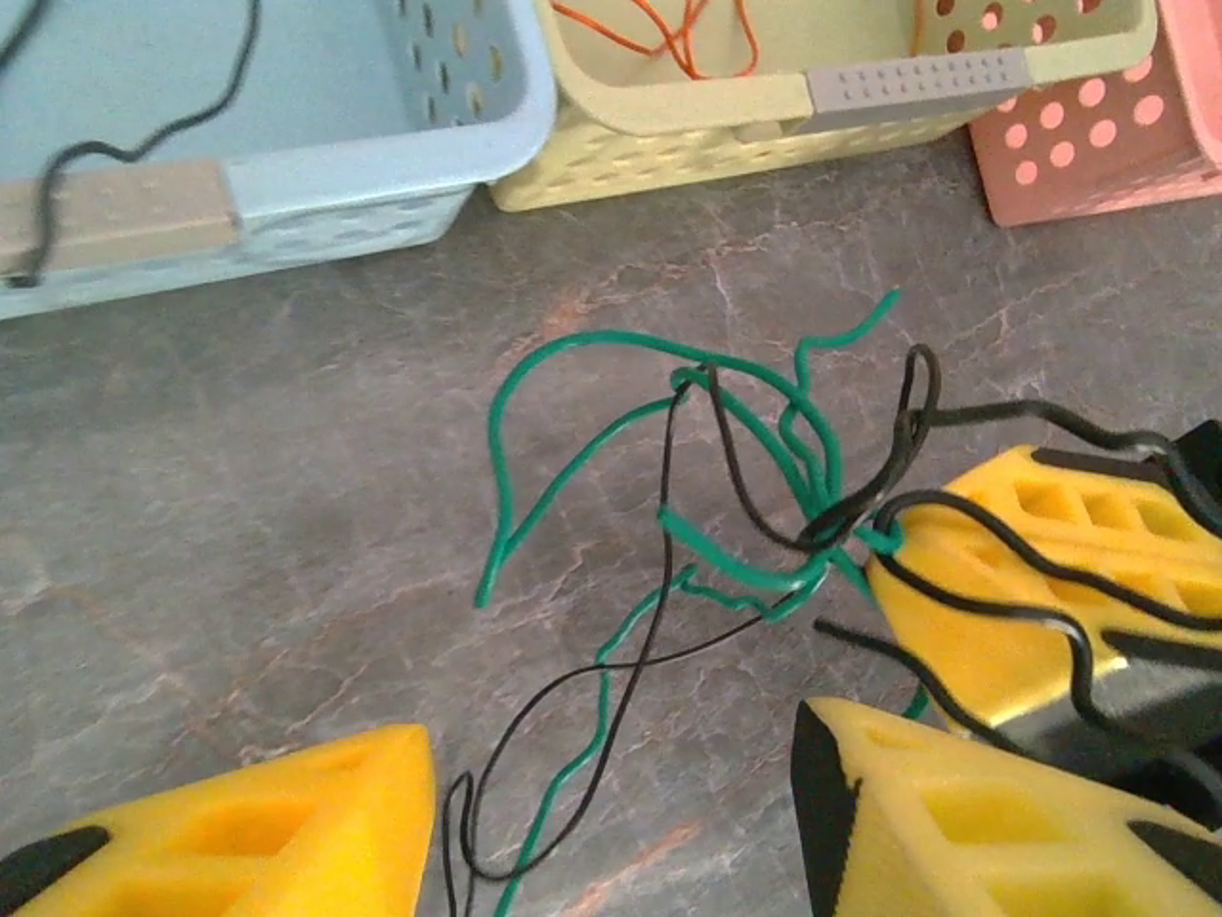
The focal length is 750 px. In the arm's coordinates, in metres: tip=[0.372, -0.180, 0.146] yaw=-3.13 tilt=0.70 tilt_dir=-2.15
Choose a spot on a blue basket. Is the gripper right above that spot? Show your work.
Blue basket: pixel (375, 109)
Where the gripper would land: (421, 633)
Gap right in the picture ≈ -0.017 m
Gap up in the picture ≈ 0.149 m
Picture right, in the arm's axes = (cos(yaw), sin(yaw)) = (cos(-3.13), sin(-3.13)) = (-1.000, -0.012)
Picture up, in the arm's axes = (-sin(yaw), cos(yaw)) = (0.012, -1.000)
Move = gap right × picture right + gap up × picture up = -0.017 × (-1.000, -0.012) + 0.149 × (0.012, -1.000) = (0.019, -0.149) m
Goal = tip + move = (0.372, -0.180) + (0.019, -0.149) = (0.391, -0.329) m
Length of the move = √(0.019² + (-0.149)²) = 0.150 m
Lined up (within 0.02 m)? 0.150 ≥ 0.02, so no
